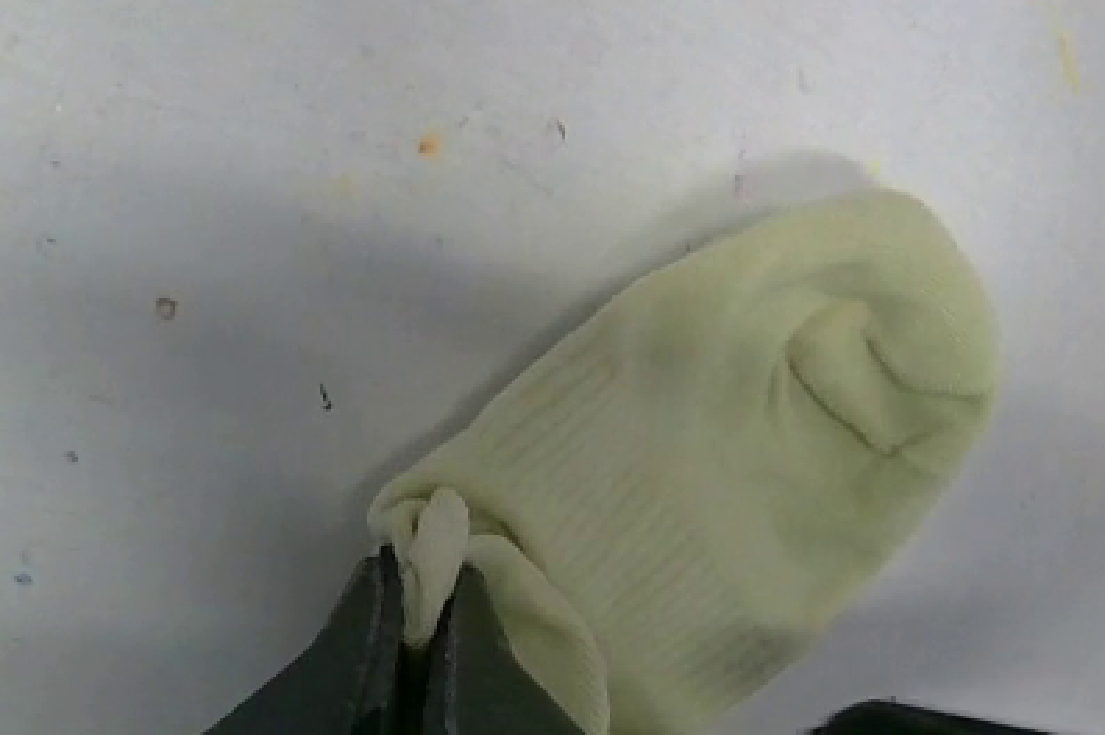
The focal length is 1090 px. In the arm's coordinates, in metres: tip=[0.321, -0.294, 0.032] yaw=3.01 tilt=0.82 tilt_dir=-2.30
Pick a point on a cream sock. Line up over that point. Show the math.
Cream sock: at (716, 457)
Spot straight below the gripper: (367, 546)
Offset right in the picture ≈ 0.056 m
Offset up in the picture ≈ 0.011 m
Picture right, in the arm's axes = (cos(yaw), sin(yaw)) = (cos(3.01), sin(3.01)) = (-0.991, 0.131)
Picture up, in the arm's axes = (-sin(yaw), cos(yaw)) = (-0.131, -0.991)
Move = offset right · picture right + offset up · picture up = 0.056 · (-0.991, 0.131) + 0.011 · (-0.131, -0.991) = (-0.057, -0.004) m
New position = tip + move = (0.321, -0.294) + (-0.057, -0.004) = (0.264, -0.298) m
Distance to move = √((-0.057)² + (-0.004)²) = 0.057 m
Lined up to begin with (within 0.02 m)? 0.057 ≥ 0.02, so no
